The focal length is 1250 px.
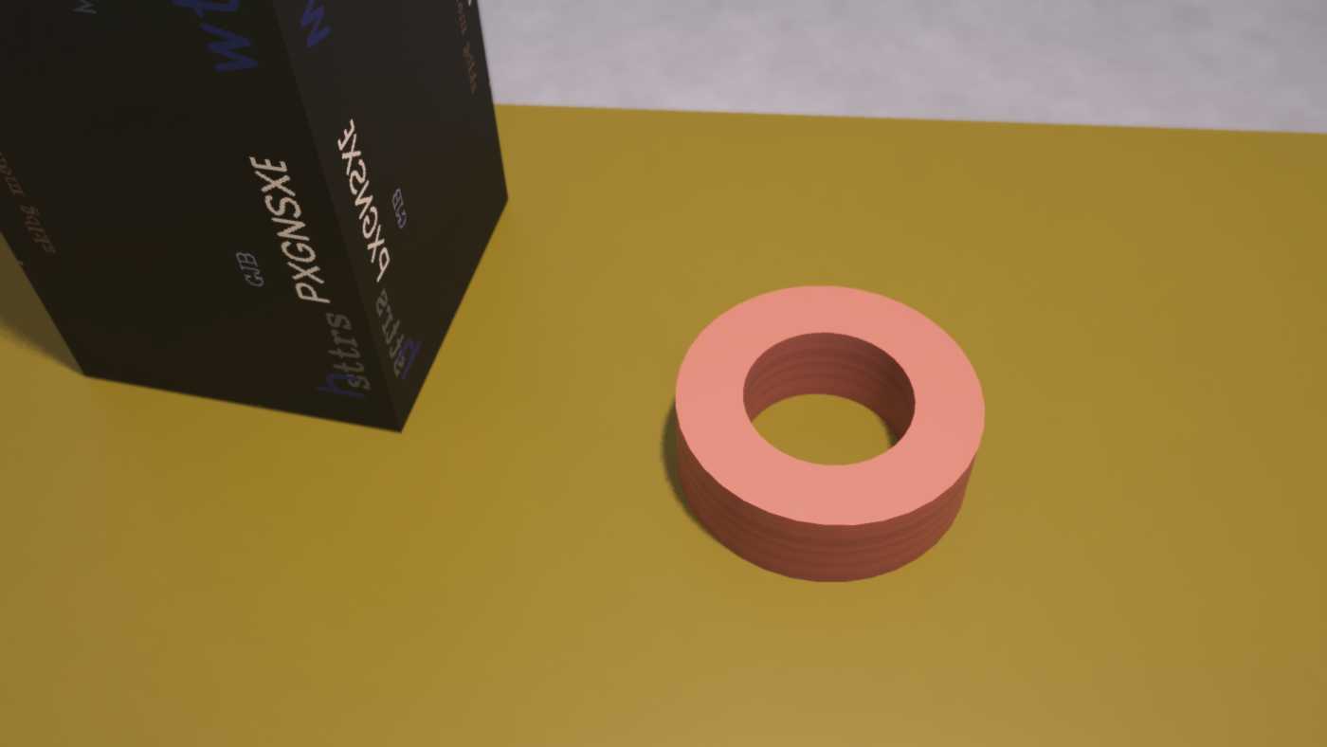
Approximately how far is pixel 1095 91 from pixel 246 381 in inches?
51.38

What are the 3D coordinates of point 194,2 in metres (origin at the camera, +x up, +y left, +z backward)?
(0.053, 0.067, -0.179)

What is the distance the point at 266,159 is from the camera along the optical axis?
20.1cm

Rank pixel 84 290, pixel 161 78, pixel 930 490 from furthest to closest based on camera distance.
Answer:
pixel 84 290
pixel 930 490
pixel 161 78

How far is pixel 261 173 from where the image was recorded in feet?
0.667

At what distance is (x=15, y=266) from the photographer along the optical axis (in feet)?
0.940

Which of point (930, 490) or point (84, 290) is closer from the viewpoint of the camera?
point (930, 490)

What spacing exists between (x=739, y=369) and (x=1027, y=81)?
1.269 meters

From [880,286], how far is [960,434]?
0.194 feet

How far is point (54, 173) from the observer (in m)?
0.215

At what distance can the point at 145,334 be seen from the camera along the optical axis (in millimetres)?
247

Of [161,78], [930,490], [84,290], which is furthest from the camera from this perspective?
[84,290]

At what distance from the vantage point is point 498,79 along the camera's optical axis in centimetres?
142.3

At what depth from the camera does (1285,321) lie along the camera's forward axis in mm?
267

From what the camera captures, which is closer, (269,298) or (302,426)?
(269,298)

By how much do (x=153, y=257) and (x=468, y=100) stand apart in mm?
71

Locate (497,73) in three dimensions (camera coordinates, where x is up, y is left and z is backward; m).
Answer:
(0.344, 0.191, -1.430)

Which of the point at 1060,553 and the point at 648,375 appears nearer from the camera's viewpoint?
the point at 1060,553

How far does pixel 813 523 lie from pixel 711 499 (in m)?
0.021

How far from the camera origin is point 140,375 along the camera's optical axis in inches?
10.18

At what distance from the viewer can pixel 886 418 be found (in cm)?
25.1

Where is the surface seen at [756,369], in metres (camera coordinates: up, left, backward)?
(0.001, -0.018, -0.241)

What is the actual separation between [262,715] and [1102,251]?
7.91 inches
